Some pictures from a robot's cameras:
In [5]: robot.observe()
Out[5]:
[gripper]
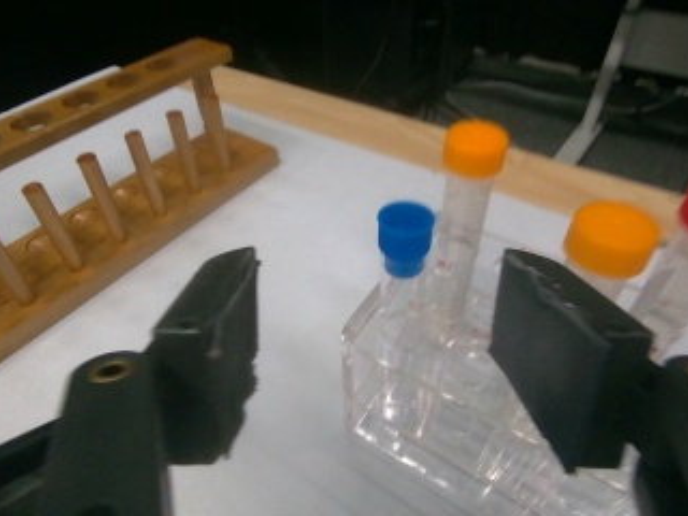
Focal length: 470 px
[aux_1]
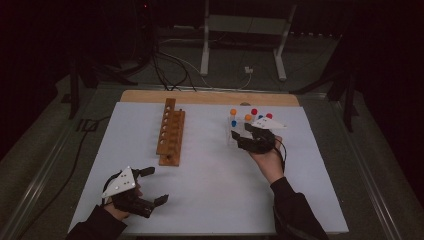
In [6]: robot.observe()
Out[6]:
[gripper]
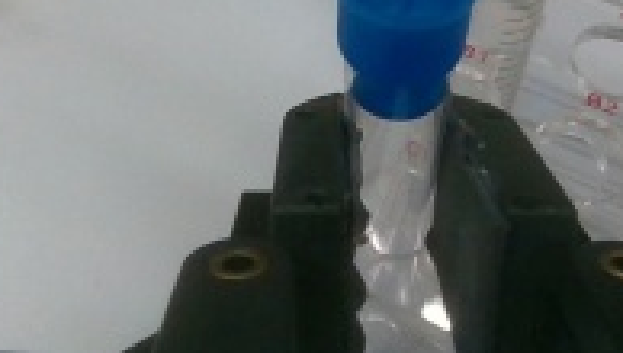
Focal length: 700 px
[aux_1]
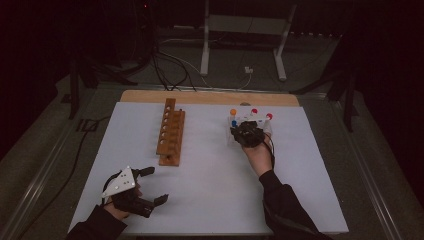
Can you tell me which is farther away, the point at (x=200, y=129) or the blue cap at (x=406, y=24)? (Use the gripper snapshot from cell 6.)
the point at (x=200, y=129)
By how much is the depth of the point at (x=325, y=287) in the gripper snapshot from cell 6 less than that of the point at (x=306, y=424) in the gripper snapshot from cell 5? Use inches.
5.3 inches
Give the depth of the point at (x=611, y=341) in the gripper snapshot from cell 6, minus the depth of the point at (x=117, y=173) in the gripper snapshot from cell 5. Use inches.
-12.0 inches
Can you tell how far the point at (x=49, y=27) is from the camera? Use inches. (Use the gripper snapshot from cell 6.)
9.1 inches
